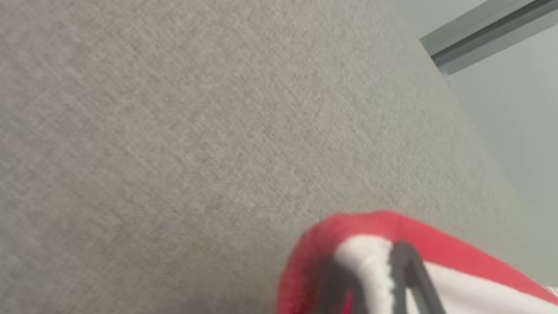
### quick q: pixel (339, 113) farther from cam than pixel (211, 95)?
yes

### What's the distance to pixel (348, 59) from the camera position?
~24.3 centimeters

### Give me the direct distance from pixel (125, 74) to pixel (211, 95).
~2.8 centimeters

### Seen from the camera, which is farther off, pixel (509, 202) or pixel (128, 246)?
pixel (509, 202)

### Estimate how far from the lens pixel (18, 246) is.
~11.9 centimeters

